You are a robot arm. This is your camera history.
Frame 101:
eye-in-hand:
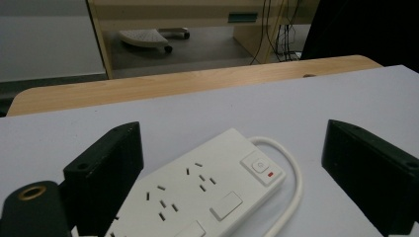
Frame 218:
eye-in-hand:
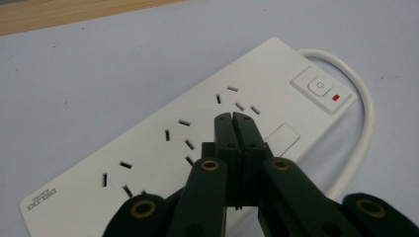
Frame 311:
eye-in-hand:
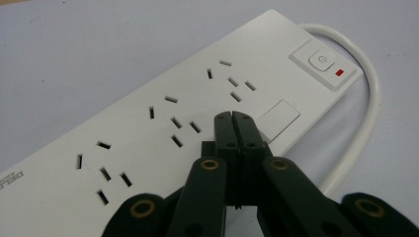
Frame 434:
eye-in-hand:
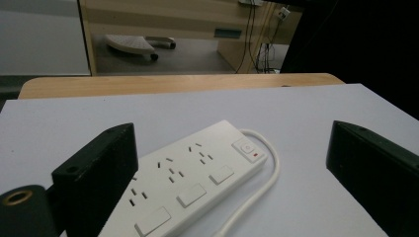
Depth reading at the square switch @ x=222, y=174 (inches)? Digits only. 9.5
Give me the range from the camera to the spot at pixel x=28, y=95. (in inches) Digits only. 13.5
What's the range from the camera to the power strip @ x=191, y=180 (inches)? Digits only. 9.1
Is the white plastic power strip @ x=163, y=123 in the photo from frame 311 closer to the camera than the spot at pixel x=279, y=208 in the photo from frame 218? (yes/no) no
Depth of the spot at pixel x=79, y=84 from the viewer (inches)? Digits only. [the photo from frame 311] 6.3
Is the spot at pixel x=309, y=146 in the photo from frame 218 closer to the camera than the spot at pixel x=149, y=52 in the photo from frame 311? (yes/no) yes
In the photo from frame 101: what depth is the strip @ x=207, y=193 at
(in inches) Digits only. 7.9
